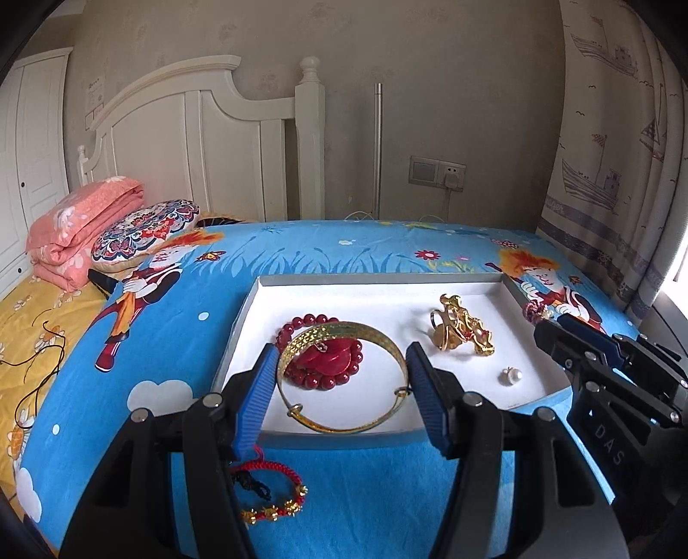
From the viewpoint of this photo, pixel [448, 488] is 12.3cm away.
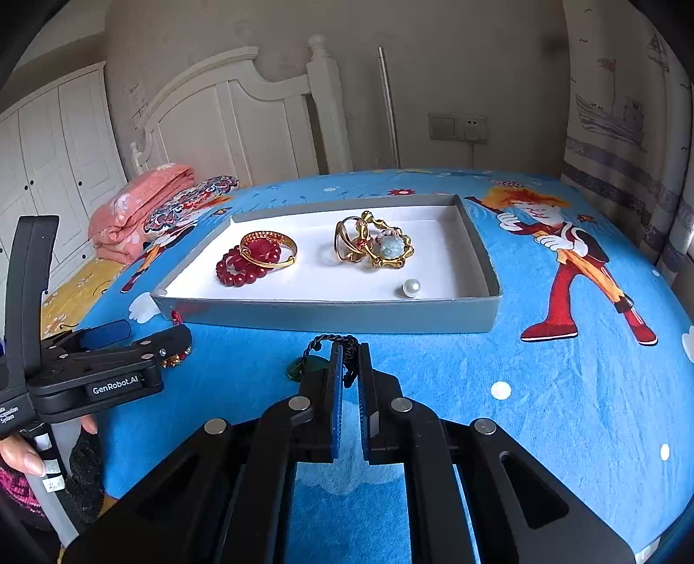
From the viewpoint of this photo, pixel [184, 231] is 42.4cm away.
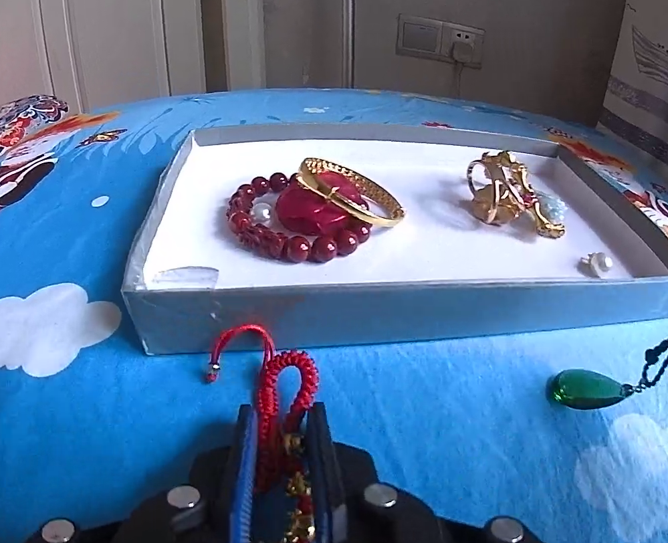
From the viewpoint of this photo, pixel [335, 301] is 13.8cm away.
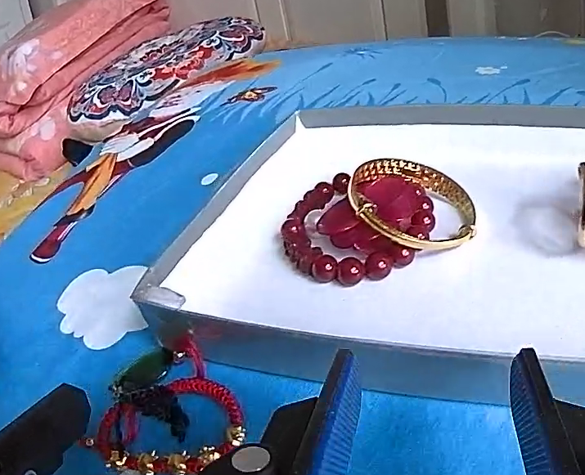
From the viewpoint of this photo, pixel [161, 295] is 19.5cm away.
